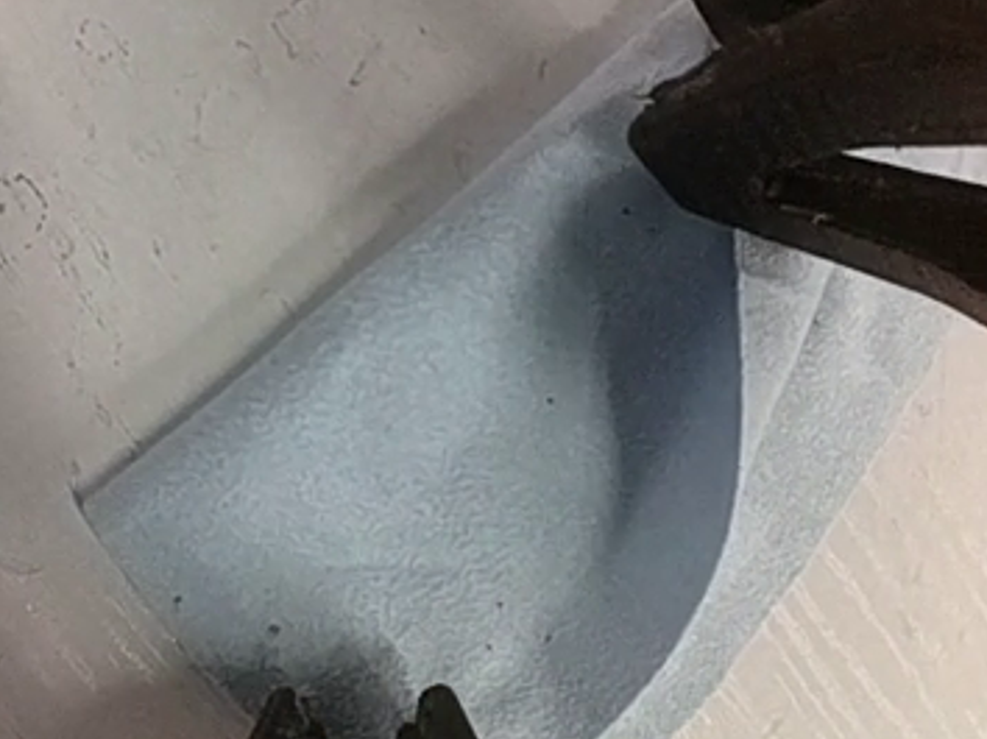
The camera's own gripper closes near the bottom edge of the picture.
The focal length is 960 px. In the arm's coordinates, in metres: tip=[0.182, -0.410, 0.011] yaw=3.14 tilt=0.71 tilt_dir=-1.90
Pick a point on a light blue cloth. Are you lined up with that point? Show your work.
Light blue cloth: pixel (545, 458)
Going straight down, the gripper lands at: (357, 725)
Offset right in the image ≈ 0.022 m
Offset up in the image ≈ 0.030 m
Image right, in the arm's axes = (cos(yaw), sin(yaw)) = (cos(3.14), sin(3.14)) = (-1.000, 0.002)
Image up, in the arm's axes = (-sin(yaw), cos(yaw)) = (-0.002, -1.000)
Move = offset right × image right + offset up × image up = 0.022 × (-1.000, 0.002) + 0.030 × (-0.002, -1.000) = (-0.022, -0.030) m
New position = tip + move = (0.182, -0.410) + (-0.022, -0.030) = (0.160, -0.440) m
Length of the move = √((-0.022)² + (-0.030)²) = 0.037 m
Lined up (within 0.02 m)? 0.037 ≥ 0.02, so no
